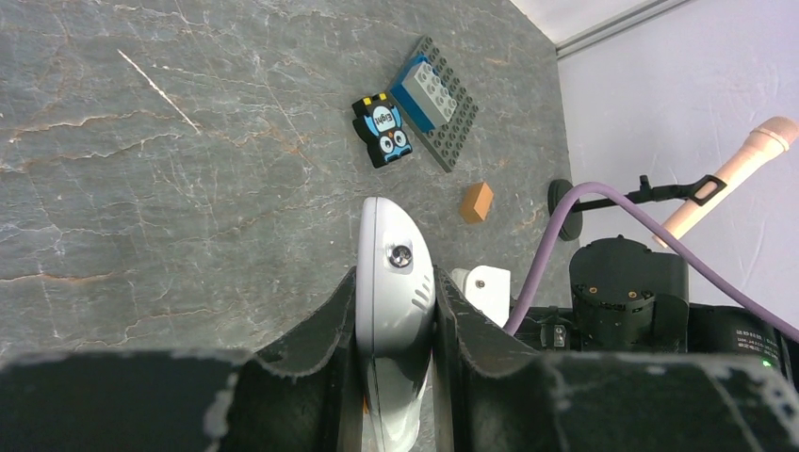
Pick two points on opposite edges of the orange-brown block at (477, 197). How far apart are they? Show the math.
Real size ≈ 5.6 cm
Endpoints: (469, 223), (483, 182)
Size in pixels = √((483 - 469)² + (223 - 182)²) = 43 px
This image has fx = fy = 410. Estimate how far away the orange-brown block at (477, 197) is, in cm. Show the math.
Distance from the camera = focal length · real size / size in pixels = 410 · 5.6 / 43 = 53.4 cm
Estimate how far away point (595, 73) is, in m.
0.870
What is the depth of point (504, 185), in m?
0.613
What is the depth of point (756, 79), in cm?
67.6
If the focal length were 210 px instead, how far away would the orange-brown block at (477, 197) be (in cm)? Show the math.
Distance from the camera = focal length · real size / size in pixels = 210 · 5.6 / 43 = 27.3 cm
